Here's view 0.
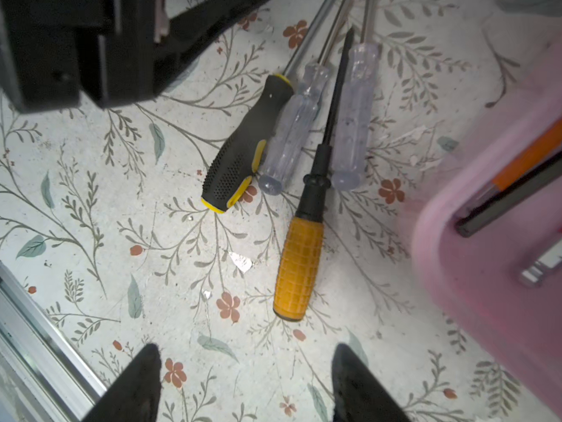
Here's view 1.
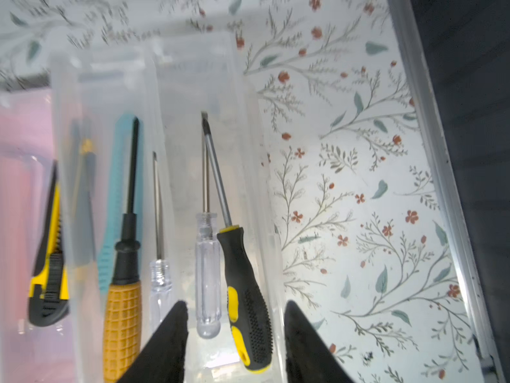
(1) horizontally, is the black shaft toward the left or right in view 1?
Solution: left
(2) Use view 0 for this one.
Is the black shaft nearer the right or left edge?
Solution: right
